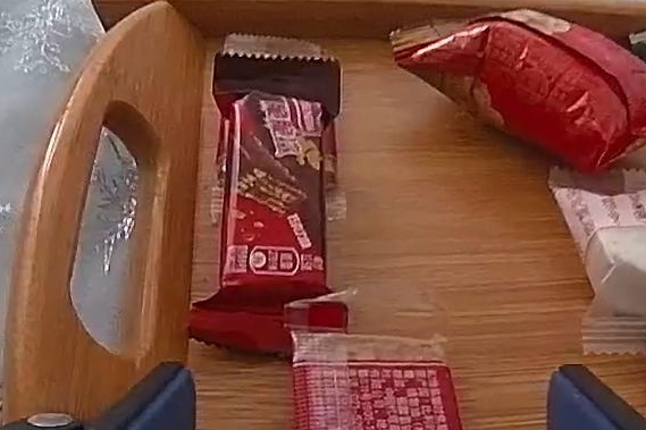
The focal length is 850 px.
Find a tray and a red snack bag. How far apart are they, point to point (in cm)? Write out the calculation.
Tray: pixel (449, 203), depth ≈ 24.5 cm
Red snack bag: pixel (568, 91), depth ≈ 24.3 cm
Difference across the image ≈ 4.8 cm
Depth difference = 24.5 - 24.3 = 0.2 cm
Total distance = sqrt(difference across the image^2 + depth difference^2) = sqrt(4.8^2 + 0.2^2) = 4.8 cm
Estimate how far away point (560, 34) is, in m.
0.256
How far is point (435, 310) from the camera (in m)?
0.213
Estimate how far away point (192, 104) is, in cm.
26.7
